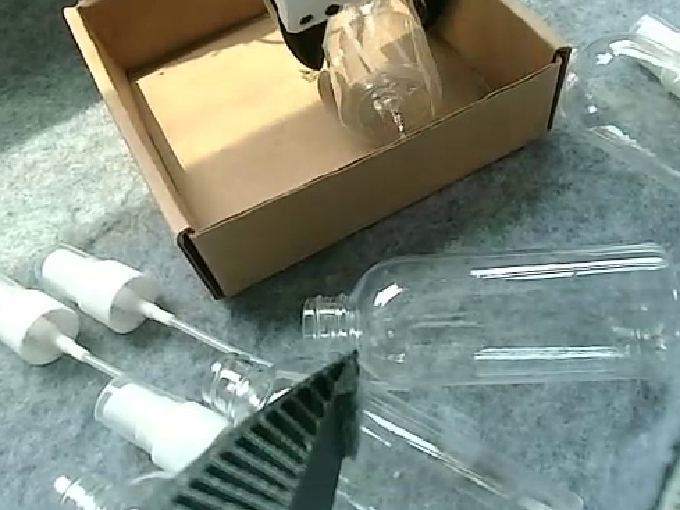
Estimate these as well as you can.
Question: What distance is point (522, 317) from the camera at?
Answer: Around 215 millimetres

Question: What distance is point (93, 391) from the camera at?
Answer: Around 227 millimetres

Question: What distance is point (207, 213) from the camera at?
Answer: Around 262 millimetres

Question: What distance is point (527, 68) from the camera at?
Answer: Around 246 millimetres

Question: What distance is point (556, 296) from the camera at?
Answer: Around 217 millimetres

